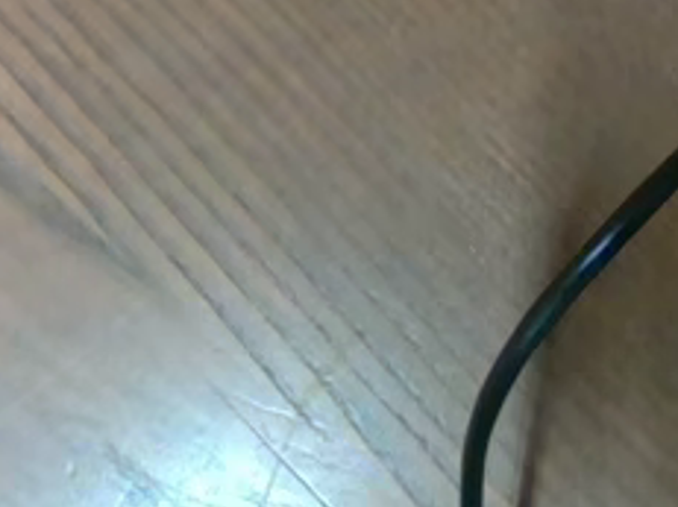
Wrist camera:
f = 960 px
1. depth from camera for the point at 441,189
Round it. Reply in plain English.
Its depth is about 23 centimeters.
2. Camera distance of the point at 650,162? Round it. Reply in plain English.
It's roughly 22 centimeters from the lens.
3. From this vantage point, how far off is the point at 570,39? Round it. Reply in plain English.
Around 23 centimeters.
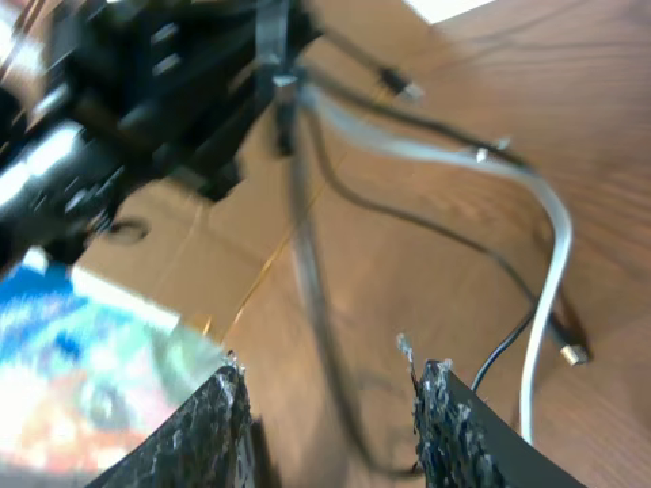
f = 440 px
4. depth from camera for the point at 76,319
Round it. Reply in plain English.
Its depth is about 89 centimeters.
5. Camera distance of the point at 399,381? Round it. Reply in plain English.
It's roughly 43 centimeters from the lens.
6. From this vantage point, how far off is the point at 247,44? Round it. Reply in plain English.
Around 18 centimeters.
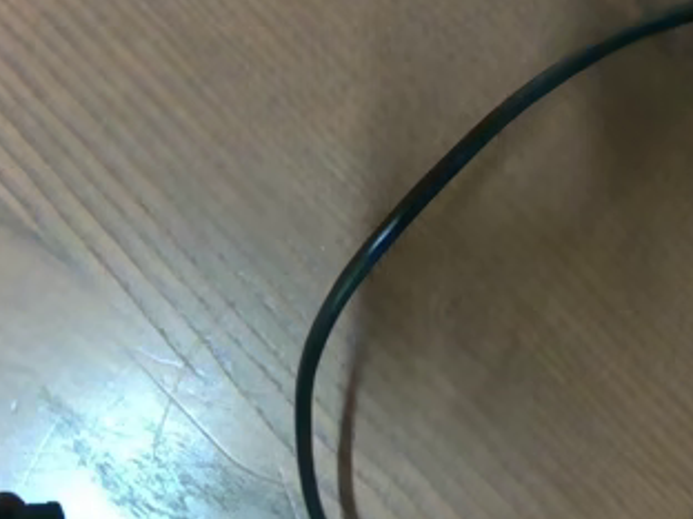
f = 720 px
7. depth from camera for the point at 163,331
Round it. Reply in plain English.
Its depth is about 23 centimeters.
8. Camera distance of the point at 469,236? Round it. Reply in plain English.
It's roughly 23 centimeters from the lens.
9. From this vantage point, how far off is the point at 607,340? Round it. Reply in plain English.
Around 23 centimeters.
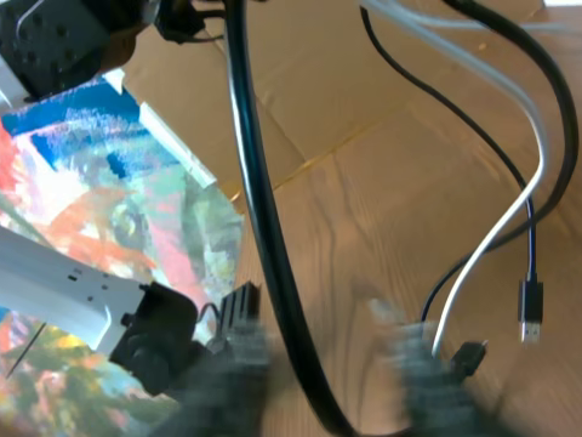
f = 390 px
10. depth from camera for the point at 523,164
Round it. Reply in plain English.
Its depth is about 46 centimeters.
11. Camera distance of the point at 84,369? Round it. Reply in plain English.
It's roughly 125 centimeters from the lens.
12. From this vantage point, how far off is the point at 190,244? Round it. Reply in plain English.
Around 104 centimeters.
